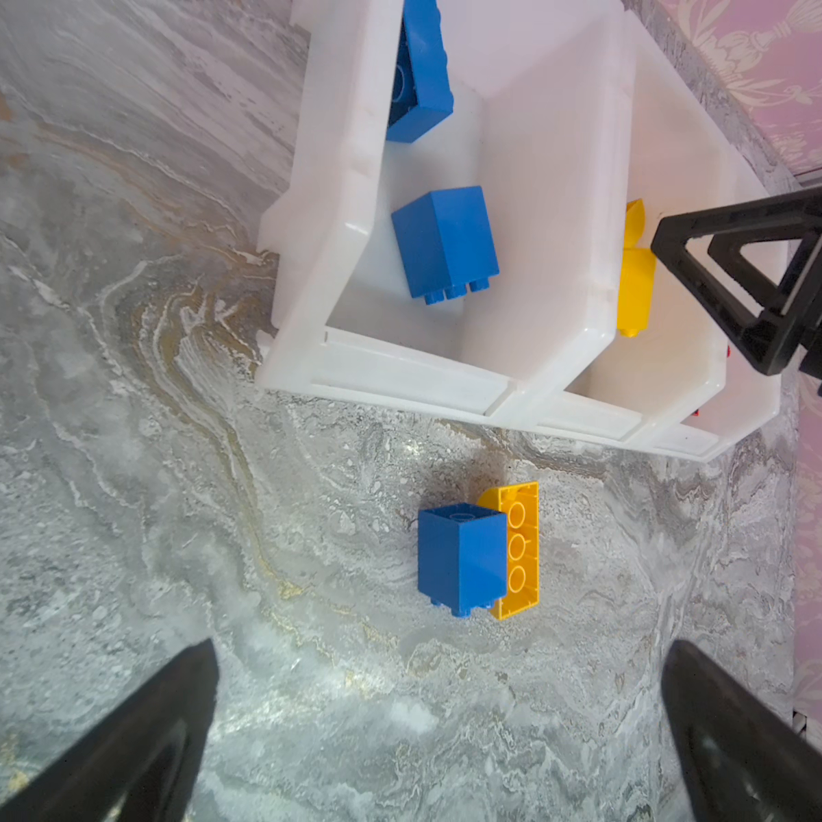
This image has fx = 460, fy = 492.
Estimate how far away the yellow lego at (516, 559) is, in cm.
23.9
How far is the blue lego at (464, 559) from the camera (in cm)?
22.5
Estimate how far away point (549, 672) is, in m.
0.299
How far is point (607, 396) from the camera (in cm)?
31.1
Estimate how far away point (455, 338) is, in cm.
24.3
